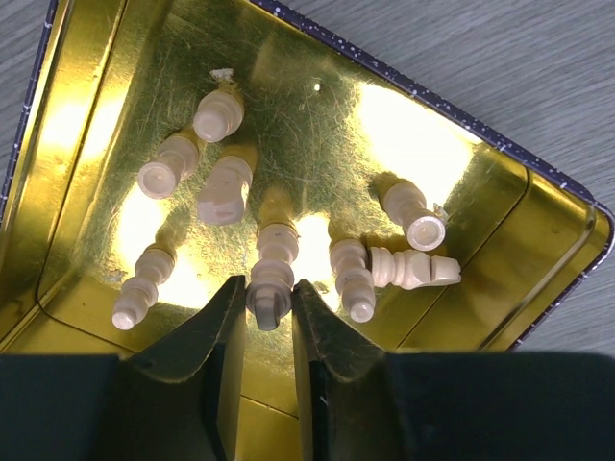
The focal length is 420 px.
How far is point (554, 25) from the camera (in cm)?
14.6
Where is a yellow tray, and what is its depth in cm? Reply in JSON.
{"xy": [344, 124], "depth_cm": 16.0}
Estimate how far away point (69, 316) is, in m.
0.204
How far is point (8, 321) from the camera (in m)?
0.174
